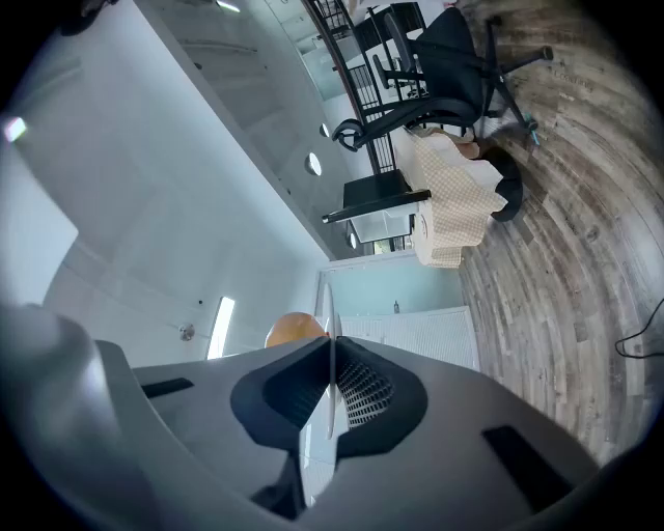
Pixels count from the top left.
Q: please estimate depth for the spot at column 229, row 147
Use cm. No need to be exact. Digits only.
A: 131
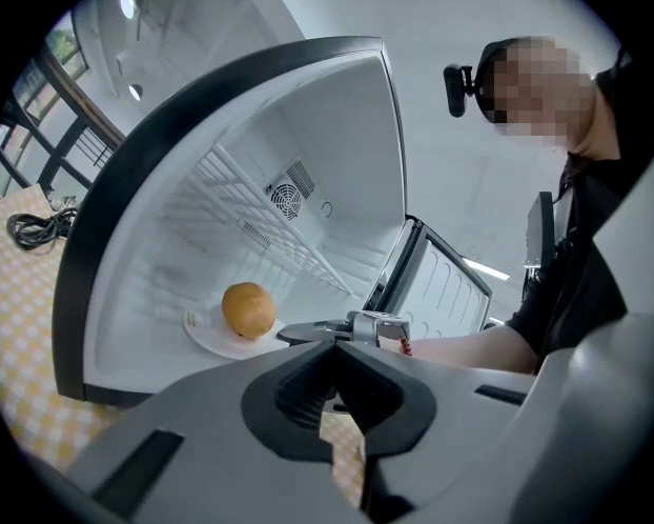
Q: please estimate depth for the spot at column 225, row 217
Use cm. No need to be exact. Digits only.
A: 26
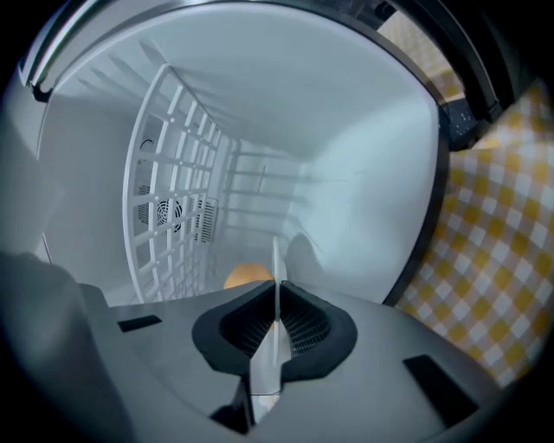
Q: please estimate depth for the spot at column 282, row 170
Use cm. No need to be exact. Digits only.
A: 23
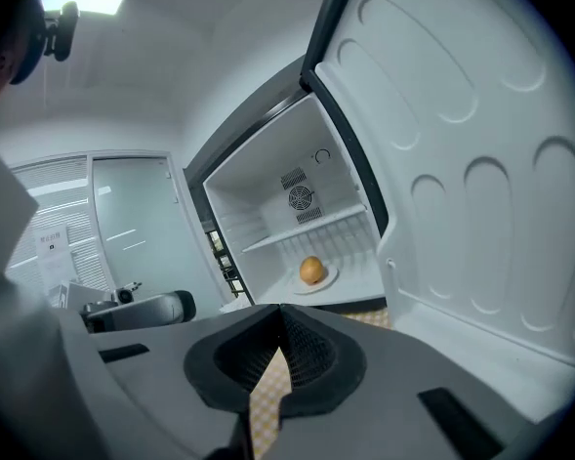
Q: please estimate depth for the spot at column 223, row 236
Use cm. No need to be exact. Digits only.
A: 41
